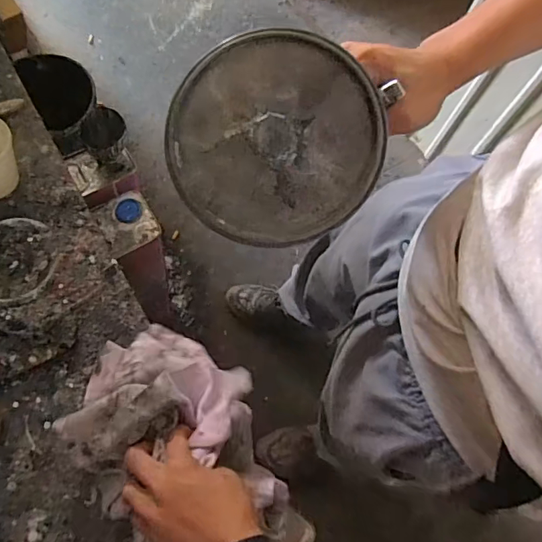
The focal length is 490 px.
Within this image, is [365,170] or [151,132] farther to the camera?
[151,132]

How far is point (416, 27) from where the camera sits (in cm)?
185.5

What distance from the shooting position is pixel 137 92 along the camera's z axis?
1.463m

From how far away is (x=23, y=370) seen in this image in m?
0.548

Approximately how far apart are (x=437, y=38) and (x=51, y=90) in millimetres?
1120

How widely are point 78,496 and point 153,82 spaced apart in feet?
4.250

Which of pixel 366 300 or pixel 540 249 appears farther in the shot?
pixel 366 300

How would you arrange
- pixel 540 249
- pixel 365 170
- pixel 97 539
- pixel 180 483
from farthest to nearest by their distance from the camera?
pixel 97 539 > pixel 180 483 > pixel 540 249 > pixel 365 170

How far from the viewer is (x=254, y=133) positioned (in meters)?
0.207

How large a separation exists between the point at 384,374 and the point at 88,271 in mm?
378

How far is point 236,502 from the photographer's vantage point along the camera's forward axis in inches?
17.76

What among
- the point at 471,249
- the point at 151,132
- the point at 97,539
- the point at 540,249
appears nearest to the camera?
the point at 540,249

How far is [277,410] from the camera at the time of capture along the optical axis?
1263 millimetres

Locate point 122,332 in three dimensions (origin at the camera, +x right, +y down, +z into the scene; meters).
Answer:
(-0.189, 0.075, 0.597)

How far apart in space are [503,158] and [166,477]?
14.84 inches

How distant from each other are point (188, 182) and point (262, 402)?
1100 millimetres

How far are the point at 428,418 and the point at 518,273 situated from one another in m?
0.226

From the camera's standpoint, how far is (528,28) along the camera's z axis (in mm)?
391

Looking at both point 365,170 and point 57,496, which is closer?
point 365,170

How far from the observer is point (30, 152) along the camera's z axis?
67.0 cm

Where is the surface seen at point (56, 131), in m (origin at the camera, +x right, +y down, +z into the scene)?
(-0.627, -0.404, 1.287)

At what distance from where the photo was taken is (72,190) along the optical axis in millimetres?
660

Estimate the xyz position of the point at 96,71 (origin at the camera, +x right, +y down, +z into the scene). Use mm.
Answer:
(-626, -718, 1590)
